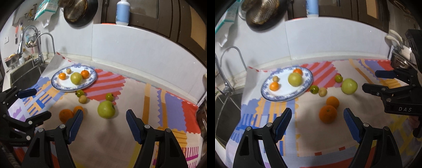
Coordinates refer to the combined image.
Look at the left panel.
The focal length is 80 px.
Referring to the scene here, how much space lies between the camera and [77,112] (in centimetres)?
10.6

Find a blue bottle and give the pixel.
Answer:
[123, 11]

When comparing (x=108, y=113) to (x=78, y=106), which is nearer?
(x=108, y=113)

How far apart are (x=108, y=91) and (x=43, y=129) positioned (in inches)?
10.26

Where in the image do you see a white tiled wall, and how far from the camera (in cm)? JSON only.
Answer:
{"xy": [129, 51], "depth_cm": 31.0}

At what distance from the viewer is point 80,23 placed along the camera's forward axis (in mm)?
283

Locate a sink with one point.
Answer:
(26, 75)

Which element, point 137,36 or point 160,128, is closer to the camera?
point 160,128

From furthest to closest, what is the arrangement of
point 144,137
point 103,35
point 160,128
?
point 103,35 > point 160,128 > point 144,137

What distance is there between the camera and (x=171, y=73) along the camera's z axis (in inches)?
10.42

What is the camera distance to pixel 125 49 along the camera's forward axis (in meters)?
0.314

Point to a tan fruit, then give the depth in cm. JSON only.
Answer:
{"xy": [82, 99], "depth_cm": 23.9}

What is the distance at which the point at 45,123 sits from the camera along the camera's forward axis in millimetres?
173

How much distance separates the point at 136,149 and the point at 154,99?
0.704 feet

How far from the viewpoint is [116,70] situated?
1.243ft

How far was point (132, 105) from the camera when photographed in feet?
0.851

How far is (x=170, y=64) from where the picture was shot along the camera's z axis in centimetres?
24.7

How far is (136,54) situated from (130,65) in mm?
65

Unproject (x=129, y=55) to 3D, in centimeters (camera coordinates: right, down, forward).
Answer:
(11.1, -15.1, 31.8)

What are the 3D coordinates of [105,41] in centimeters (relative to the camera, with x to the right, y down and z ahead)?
(0.3, -22.1, 32.6)

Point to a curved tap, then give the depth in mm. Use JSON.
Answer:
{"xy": [52, 42], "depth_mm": 335}

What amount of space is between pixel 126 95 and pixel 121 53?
19.2cm

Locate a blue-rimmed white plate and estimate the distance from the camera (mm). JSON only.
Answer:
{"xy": [92, 80], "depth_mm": 326}
